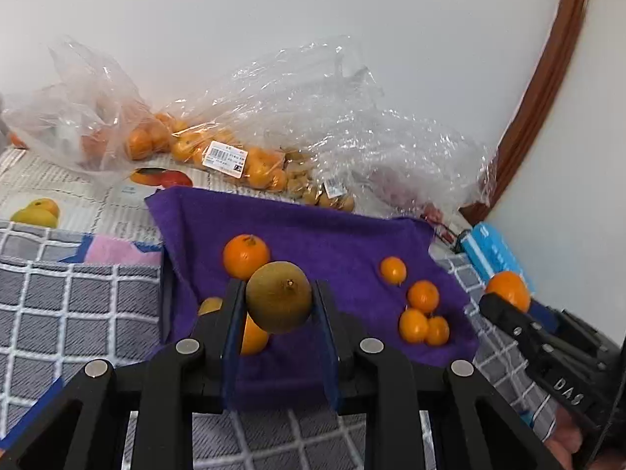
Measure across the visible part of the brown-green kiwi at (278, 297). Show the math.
Actual span ≈ 2.8 cm
Opposite edges: (277, 261), (280, 334)
Span in pixels = √((280 - 277)² + (334 - 261)²) = 73 px
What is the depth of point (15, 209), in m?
0.229
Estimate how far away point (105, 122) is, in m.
0.255
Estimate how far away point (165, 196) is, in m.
0.284
